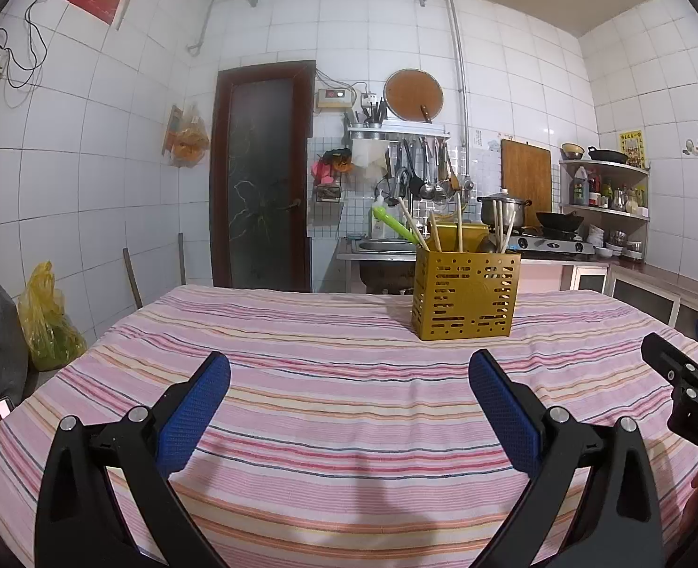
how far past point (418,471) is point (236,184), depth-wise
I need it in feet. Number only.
4.7
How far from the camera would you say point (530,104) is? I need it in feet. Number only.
4.8
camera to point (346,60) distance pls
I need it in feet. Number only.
4.6
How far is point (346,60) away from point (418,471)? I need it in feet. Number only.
6.4
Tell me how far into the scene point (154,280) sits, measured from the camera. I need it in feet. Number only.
4.6
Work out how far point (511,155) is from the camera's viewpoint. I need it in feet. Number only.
5.0
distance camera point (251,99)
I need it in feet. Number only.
4.9
